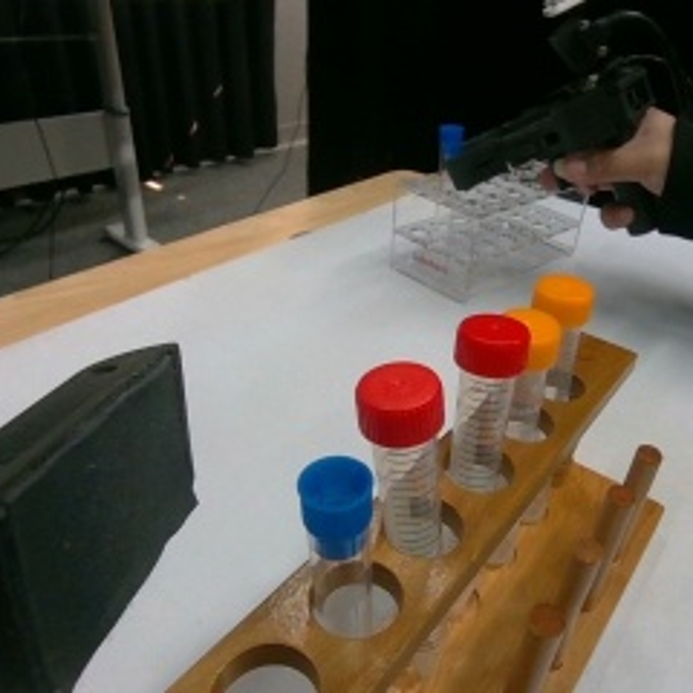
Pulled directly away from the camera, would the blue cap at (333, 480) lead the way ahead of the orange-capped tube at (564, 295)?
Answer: no
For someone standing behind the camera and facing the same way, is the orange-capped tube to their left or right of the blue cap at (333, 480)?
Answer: right
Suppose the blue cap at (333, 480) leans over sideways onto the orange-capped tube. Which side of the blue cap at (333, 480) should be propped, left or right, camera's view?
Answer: right
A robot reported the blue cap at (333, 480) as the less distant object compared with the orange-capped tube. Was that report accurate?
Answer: yes
